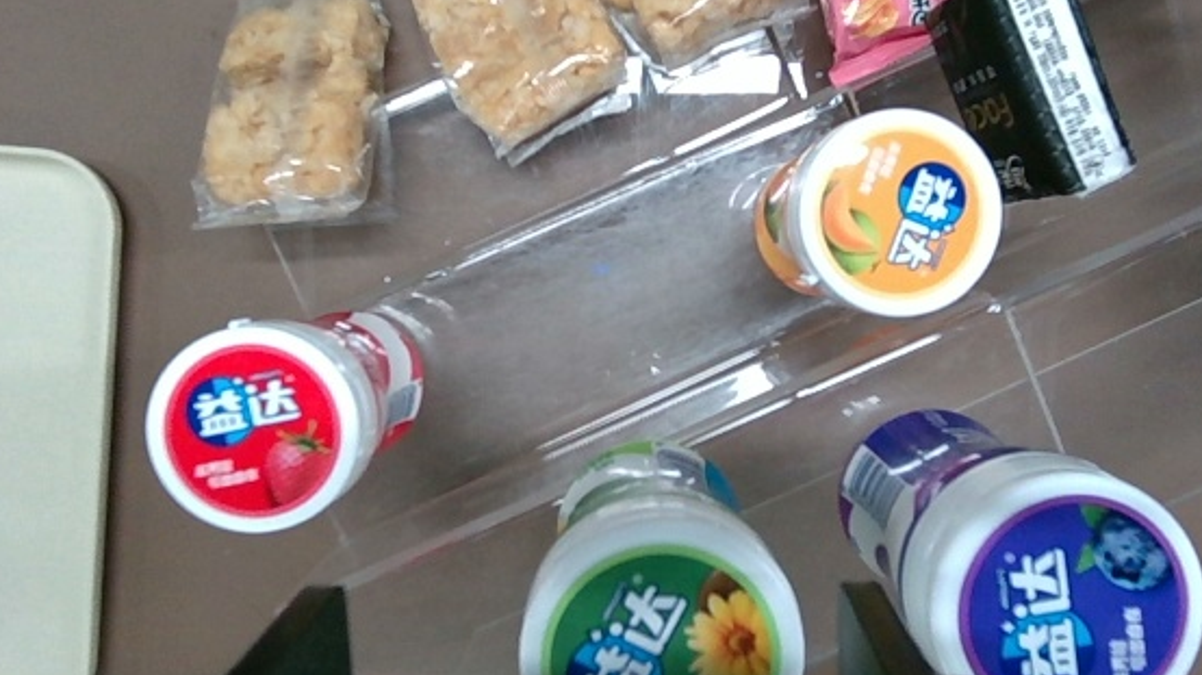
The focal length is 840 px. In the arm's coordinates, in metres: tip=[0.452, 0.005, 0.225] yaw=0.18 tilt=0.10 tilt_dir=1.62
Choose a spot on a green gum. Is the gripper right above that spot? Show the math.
Green gum: pixel (665, 650)
Going straight down, the gripper lands at: (602, 586)
Offset right in the image ≈ 0.011 m
Offset up in the image ≈ -0.012 m
Image right, in the arm's axes = (cos(yaw), sin(yaw)) = (cos(0.18), sin(0.18)) = (0.984, 0.179)
Image up, in the arm's axes = (-sin(yaw), cos(yaw)) = (-0.179, 0.984)
Move = offset right * image right + offset up * image up = 0.011 * (0.984, 0.179) + (-0.012) * (-0.179, 0.984) = (0.013, -0.010) m
Target = tip + move = (0.452, 0.005) + (0.013, -0.010) = (0.465, -0.005) m
Distance to move = sqrt(0.013^2 + (-0.010)^2) = 0.016 m
Lined up (within 0.02 m)? 0.016 < 0.02, so yes
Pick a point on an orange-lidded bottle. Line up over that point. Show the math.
Orange-lidded bottle: pixel (884, 213)
Going straight down, the gripper lands at: (602, 586)
Offset right in the image ≈ 0.071 m
Offset up in the image ≈ 0.073 m
Image right, in the arm's axes = (cos(yaw), sin(yaw)) = (cos(0.18), sin(0.18)) = (0.984, 0.179)
Image up, in the arm's axes = (-sin(yaw), cos(yaw)) = (-0.179, 0.984)
Move = offset right * image right + offset up * image up = 0.071 * (0.984, 0.179) + 0.073 * (-0.179, 0.984) = (0.057, 0.085) m
Target = tip + move = (0.452, 0.005) + (0.057, 0.085) = (0.509, 0.090) m
Distance to move = sqrt(0.057^2 + 0.085^2) = 0.102 m
Lined up already (within 0.02 m)? 0.102 >= 0.02, so no
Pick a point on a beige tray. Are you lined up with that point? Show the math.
Beige tray: pixel (16, 502)
Going straight down, the gripper lands at: (602, 586)
Offset right in the image ≈ -0.282 m
Offset up in the image ≈ -0.036 m, ignoring height (the point only appears above the landing spot because of the viewpoint)
Image right, in the arm's axes = (cos(yaw), sin(yaw)) = (cos(0.18), sin(0.18)) = (0.984, 0.179)
Image up, in the arm's axes = (-sin(yaw), cos(yaw)) = (-0.179, 0.984)
Move = offset right * image right + offset up * image up = -0.282 * (0.984, 0.179) + (-0.036) * (-0.179, 0.984) = (-0.271, -0.086) m
Target = tip + move = (0.452, 0.005) + (-0.271, -0.086) = (0.181, -0.081) m
Distance to move = sqrt((-0.271)^2 + (-0.086)^2) = 0.284 m
Lined up (within 0.02 m)? 0.284 >= 0.02, so no
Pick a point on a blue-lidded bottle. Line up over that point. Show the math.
Blue-lidded bottle: pixel (1046, 593)
Going straight down, the gripper lands at: (602, 586)
Offset right in the image ≈ 0.085 m
Offset up in the image ≈ -0.004 m
Image right, in the arm's axes = (cos(yaw), sin(yaw)) = (cos(0.18), sin(0.18)) = (0.984, 0.179)
Image up, in the arm's axes = (-sin(yaw), cos(yaw)) = (-0.179, 0.984)
Move = offset right * image right + offset up * image up = 0.085 * (0.984, 0.179) + (-0.004) * (-0.179, 0.984) = (0.084, 0.011) m
Target = tip + move = (0.452, 0.005) + (0.084, 0.011) = (0.536, 0.016) m
Distance to move = sqrt(0.084^2 + 0.011^2) = 0.085 m
Lined up already (within 0.02 m)? 0.085 >= 0.02, so no
